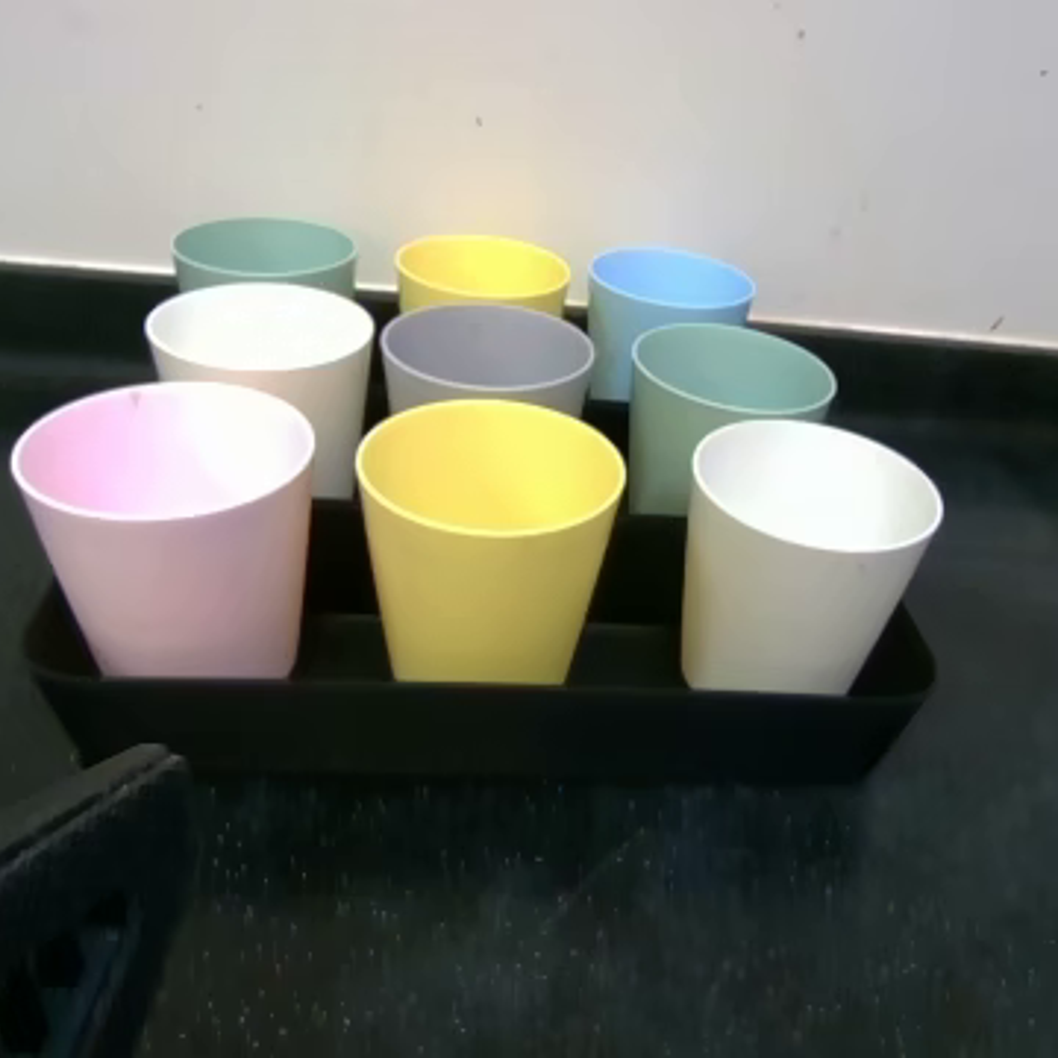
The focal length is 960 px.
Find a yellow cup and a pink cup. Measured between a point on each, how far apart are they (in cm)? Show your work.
Yellow cup: at (489, 474), depth ≈ 31.2 cm
Pink cup: at (163, 468), depth ≈ 29.0 cm
Gap across the image ≈ 9.7 cm
Depth gap = 31.2 - 29.0 = 2.2 cm
Total distance = √(gap across the image² + depth gap²) = √(9.7² + 2.2²) = 9.9 cm
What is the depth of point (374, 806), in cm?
28.0
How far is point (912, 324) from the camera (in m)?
0.520
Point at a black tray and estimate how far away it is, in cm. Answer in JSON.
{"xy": [333, 721], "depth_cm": 27.0}
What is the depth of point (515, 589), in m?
0.262
